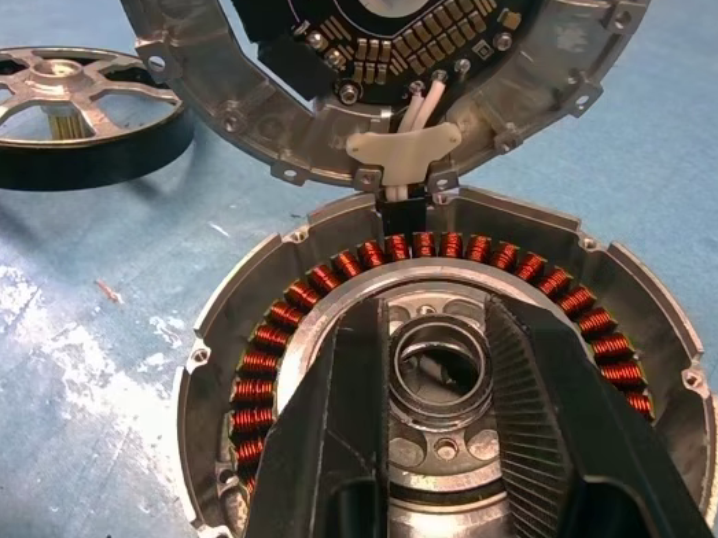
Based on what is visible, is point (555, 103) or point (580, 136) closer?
point (555, 103)

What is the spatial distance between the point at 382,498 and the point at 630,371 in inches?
2.57

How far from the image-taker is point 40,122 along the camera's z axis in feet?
0.635

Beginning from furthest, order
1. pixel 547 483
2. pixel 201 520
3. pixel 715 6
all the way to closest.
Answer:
pixel 715 6
pixel 201 520
pixel 547 483

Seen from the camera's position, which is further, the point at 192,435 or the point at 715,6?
the point at 715,6

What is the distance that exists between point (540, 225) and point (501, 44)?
4.1 cm

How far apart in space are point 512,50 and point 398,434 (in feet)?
0.254

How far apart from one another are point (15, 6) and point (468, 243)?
312 mm

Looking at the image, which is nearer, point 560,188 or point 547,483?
point 547,483

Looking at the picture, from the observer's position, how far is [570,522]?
6.3cm

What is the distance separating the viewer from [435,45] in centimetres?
10.5

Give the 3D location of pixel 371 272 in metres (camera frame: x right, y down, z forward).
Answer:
(0.003, 0.001, 0.123)

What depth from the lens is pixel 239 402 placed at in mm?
110

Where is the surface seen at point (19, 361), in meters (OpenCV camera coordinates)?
(-0.091, 0.025, 0.149)

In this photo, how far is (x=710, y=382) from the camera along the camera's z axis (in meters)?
0.126

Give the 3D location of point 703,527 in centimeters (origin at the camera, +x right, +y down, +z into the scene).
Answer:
(3.7, 2.8, 5.7)

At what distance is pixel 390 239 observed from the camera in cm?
12.9

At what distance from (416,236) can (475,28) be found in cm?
4.8

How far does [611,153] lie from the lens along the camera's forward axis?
180 mm

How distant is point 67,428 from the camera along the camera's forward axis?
0.135 meters

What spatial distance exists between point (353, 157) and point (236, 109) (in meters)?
0.027

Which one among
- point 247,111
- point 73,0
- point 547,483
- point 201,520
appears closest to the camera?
point 547,483

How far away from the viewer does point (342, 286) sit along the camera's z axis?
0.398 ft
